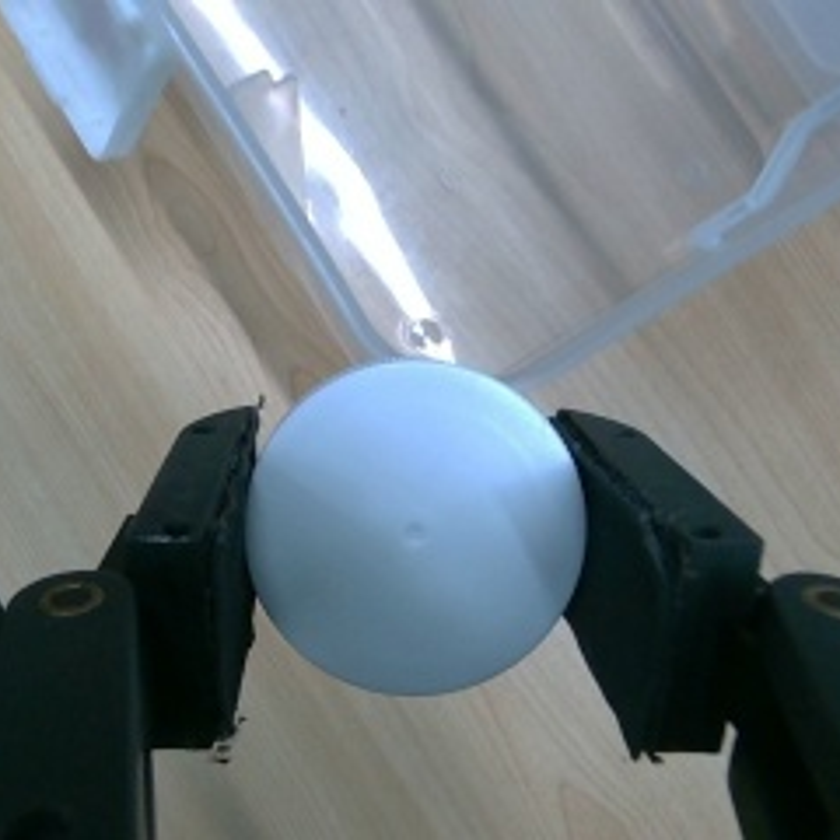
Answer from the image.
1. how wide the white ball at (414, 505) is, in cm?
3.9
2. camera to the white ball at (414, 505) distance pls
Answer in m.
0.084
